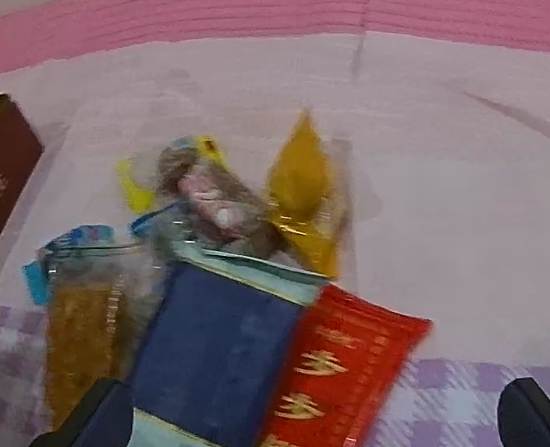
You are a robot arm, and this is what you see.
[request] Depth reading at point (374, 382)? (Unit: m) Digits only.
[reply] 0.208
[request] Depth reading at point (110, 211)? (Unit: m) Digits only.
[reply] 0.300
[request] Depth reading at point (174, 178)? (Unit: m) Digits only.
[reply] 0.288
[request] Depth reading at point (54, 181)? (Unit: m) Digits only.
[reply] 0.328
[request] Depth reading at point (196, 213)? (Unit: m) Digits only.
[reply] 0.258
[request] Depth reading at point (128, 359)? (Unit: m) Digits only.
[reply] 0.232
